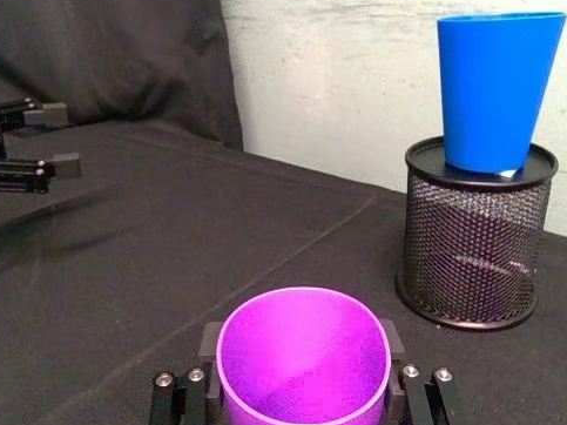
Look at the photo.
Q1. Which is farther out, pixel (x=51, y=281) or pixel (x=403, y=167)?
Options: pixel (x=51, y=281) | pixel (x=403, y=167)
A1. pixel (x=403, y=167)

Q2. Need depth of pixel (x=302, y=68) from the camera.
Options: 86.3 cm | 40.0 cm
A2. 86.3 cm

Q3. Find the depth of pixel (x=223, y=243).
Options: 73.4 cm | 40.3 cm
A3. 40.3 cm

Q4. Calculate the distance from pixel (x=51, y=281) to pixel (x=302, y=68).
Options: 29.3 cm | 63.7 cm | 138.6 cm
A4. 63.7 cm

